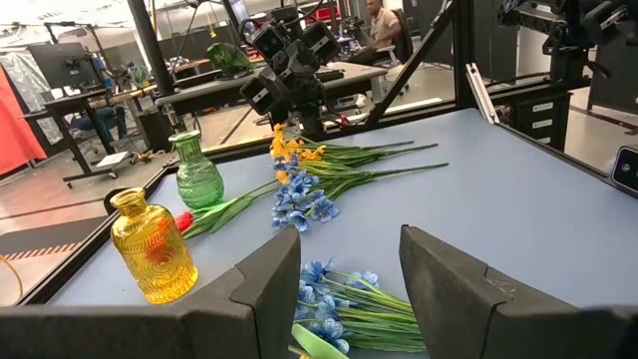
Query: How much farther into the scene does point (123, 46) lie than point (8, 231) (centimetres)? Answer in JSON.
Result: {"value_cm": 158.1}
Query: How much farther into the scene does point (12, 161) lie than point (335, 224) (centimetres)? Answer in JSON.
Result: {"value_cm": 376.8}
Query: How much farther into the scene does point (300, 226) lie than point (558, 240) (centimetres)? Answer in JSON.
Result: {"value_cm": 11.6}
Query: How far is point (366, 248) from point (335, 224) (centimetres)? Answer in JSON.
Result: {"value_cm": 7.1}
